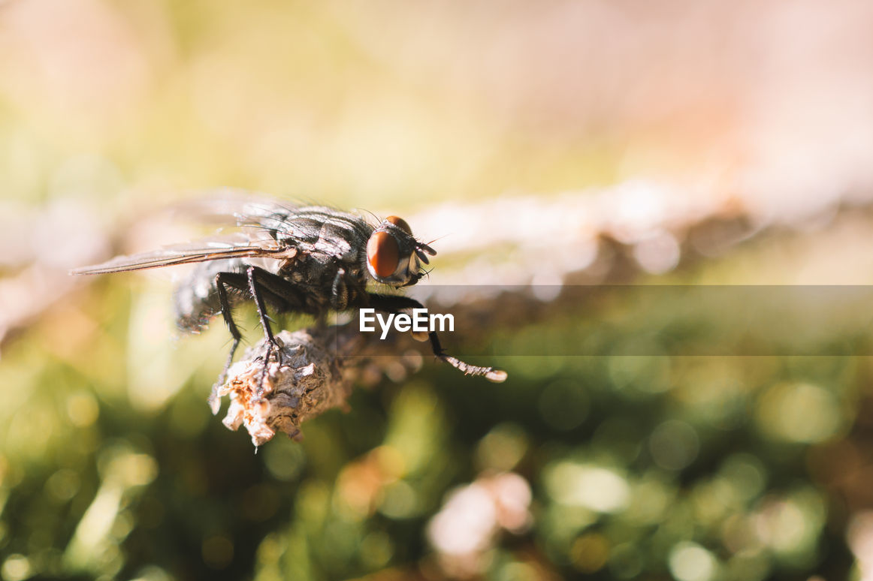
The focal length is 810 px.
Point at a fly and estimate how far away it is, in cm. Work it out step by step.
Position in the image: (294, 269)
Endpoints: (75, 269), (425, 273)
Span in pixels = √((425 − 75)² + (273 − 269)²) = 350 px
True span ≈ 1.2 cm
Distance = focal length × true span ÷ span in pixels = 810 × 1.2 ÷ 350 = 2.8 cm
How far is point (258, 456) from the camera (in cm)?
3.0
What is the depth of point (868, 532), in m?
0.033
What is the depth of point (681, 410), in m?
0.034
